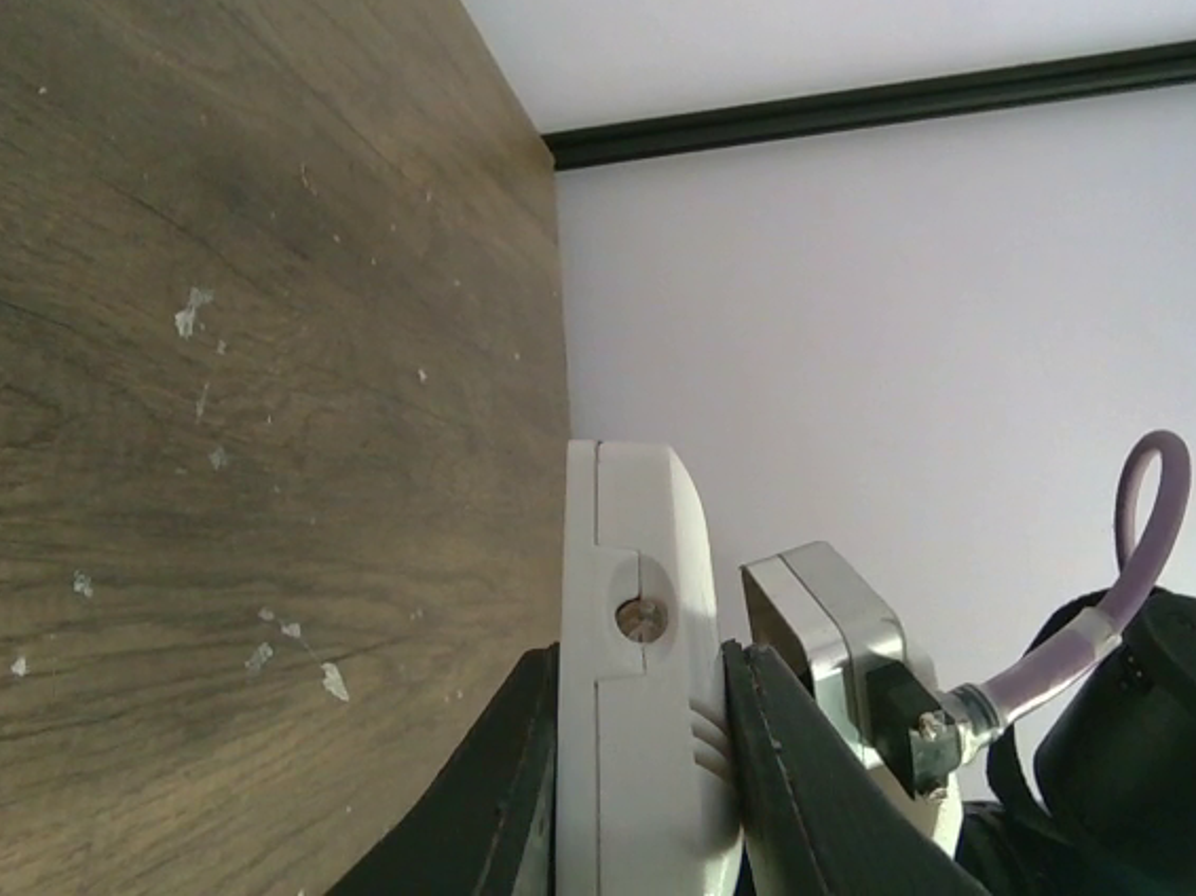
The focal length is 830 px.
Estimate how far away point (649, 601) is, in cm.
8.3
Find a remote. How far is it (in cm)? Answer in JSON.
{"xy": [634, 664], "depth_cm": 7.8}
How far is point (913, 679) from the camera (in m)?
0.176
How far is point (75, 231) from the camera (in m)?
0.212
